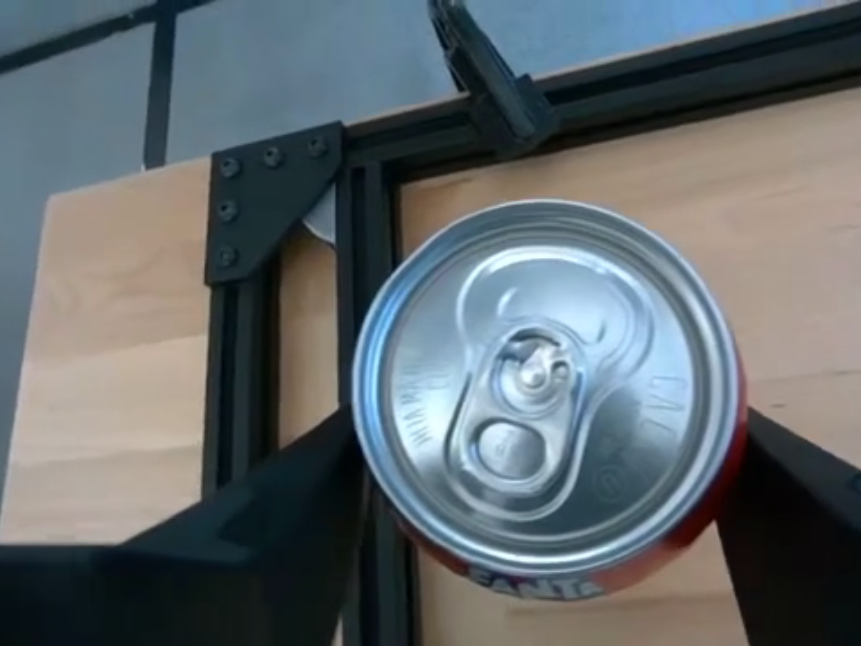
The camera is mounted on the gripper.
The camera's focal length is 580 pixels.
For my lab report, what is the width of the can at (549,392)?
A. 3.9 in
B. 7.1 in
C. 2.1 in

C. 2.1 in

